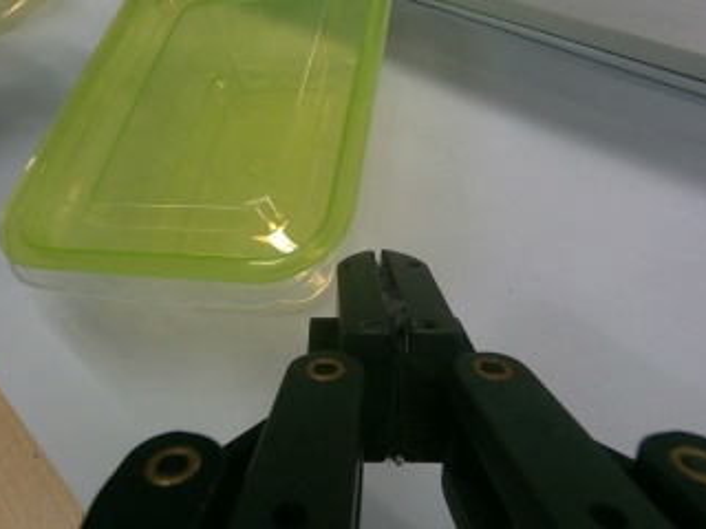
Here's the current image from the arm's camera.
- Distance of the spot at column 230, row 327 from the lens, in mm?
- 172 mm
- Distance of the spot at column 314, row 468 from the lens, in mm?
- 53 mm
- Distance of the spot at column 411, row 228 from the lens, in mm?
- 178 mm
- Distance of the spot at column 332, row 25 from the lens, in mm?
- 236 mm
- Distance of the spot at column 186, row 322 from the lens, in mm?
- 175 mm
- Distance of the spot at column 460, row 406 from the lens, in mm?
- 69 mm
